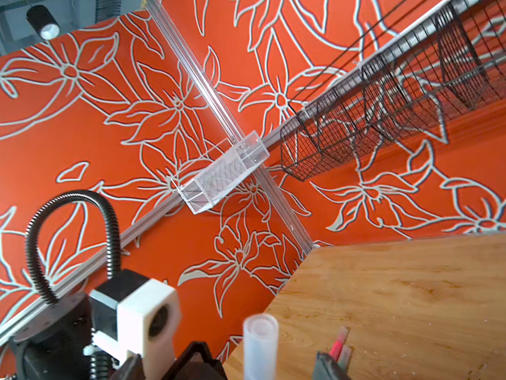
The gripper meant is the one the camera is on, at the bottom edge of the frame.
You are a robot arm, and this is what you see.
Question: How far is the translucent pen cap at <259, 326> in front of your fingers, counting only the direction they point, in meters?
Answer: 0.024 meters in the pointing direction.

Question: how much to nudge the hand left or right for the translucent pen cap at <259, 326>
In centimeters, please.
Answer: That's 1.5 centimeters right.

